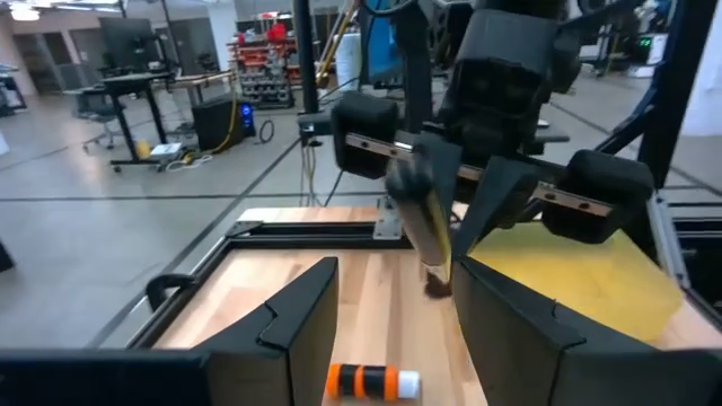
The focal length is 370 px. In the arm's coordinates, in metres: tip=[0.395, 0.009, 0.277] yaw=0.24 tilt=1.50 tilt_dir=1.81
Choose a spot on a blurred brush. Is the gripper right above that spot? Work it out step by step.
Blurred brush: pixel (422, 220)
Going straight down, the gripper lands: below the image
Error right in the image ≈ 0.012 m
Error up in the image ≈ 0.027 m
Image right, in the arm's axes = (cos(yaw), sin(yaw)) = (cos(0.24), sin(0.24)) = (0.971, 0.238)
Image up, in the arm's axes = (-sin(yaw), cos(yaw)) = (-0.238, 0.971)
Move = error right × image right + error up × image up = 0.012 × (0.971, 0.238) + 0.027 × (-0.238, 0.971) = (0.005, 0.029) m
Goal = tip + move = (0.395, 0.009) + (0.005, 0.029) = (0.400, 0.038) m
Distance to move = √(0.005² + 0.029²) = 0.029 m
Lined up (within 0.02 m)? 0.029 ≥ 0.02, so no
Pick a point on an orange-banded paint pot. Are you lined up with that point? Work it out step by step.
Orange-banded paint pot: pixel (370, 380)
Going straight down, the gripper lands: below the image
Error right in the image ≈ -0.025 m
Error up in the image ≈ 0.186 m
Image right, in the arm's axes = (cos(yaw), sin(yaw)) = (cos(0.24), sin(0.24)) = (0.971, 0.238)
Image up, in the arm's axes = (-sin(yaw), cos(yaw)) = (-0.238, 0.971)
Move = error right × image right + error up × image up = -0.025 × (0.971, 0.238) + 0.186 × (-0.238, 0.971) = (-0.069, 0.175) m
Goal = tip + move = (0.395, 0.009) + (-0.069, 0.175) = (0.326, 0.184) m
Distance to move = √((-0.069)² + 0.175²) = 0.188 m
Lined up (within 0.02 m)? 0.188 ≥ 0.02, so no
